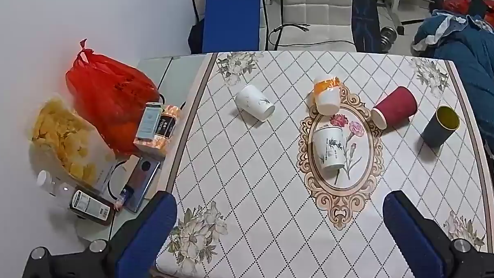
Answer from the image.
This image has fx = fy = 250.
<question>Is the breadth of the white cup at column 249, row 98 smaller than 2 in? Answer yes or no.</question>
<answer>No.</answer>
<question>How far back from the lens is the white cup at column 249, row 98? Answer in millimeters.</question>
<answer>653 mm.</answer>
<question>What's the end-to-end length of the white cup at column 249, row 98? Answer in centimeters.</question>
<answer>10.2 cm.</answer>
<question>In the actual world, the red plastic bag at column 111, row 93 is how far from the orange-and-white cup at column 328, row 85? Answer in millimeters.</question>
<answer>600 mm.</answer>
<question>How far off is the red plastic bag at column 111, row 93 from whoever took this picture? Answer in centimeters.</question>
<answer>57.9 cm.</answer>
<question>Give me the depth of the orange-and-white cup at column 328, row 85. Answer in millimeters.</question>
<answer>645 mm.</answer>
